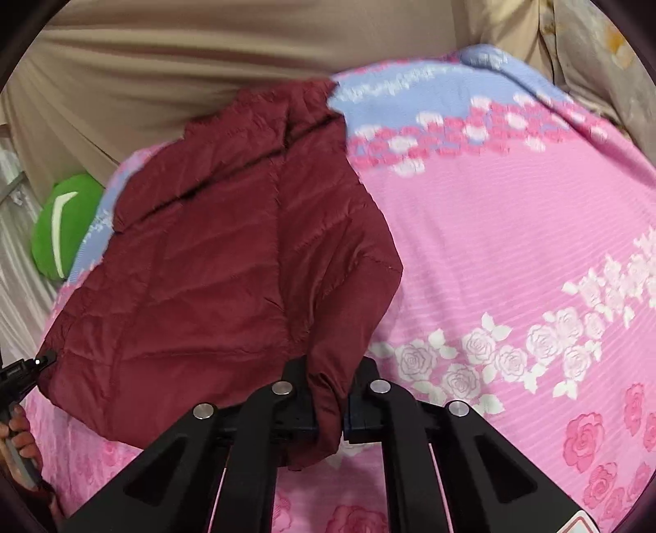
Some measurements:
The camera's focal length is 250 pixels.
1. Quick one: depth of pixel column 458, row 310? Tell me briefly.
Pixel column 458, row 310 sits about 5.6 inches away.
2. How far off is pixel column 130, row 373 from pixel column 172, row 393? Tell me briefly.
My estimate is 2.5 inches.
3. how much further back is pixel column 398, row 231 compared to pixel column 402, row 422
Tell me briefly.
Estimated 5.1 inches.
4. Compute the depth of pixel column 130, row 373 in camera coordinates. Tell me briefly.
That's 6.4 inches.
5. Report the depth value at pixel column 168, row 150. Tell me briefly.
I'd say 17.5 inches.
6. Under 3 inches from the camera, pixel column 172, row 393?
No
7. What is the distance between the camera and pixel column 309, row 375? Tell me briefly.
That's 3.4 inches.
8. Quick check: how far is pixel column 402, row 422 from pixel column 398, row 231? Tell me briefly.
I'd say 6.0 inches.
